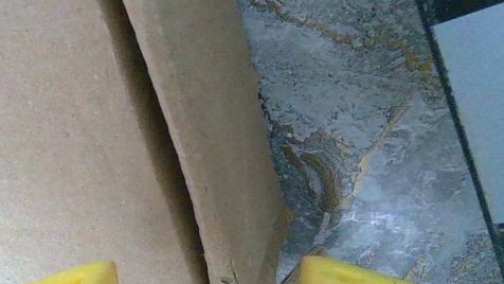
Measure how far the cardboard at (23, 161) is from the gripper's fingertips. Looks like 63 mm.
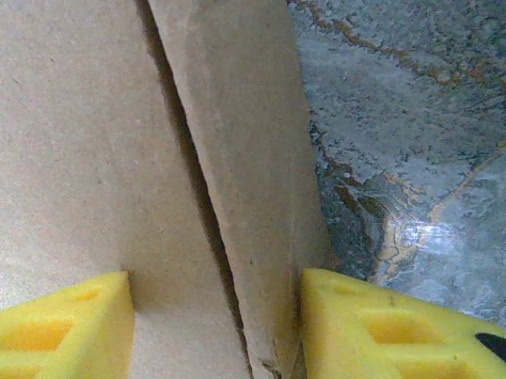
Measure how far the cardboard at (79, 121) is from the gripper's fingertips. Looks like 48 mm.
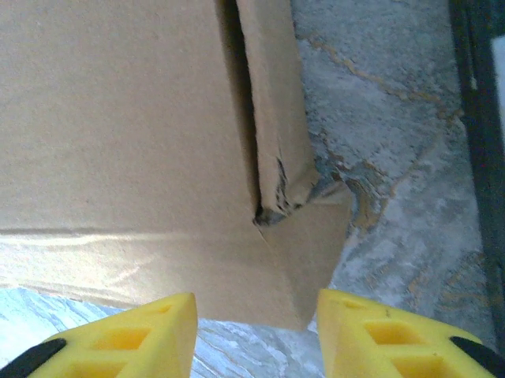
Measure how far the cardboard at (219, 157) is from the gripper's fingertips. Looks like 46 mm.
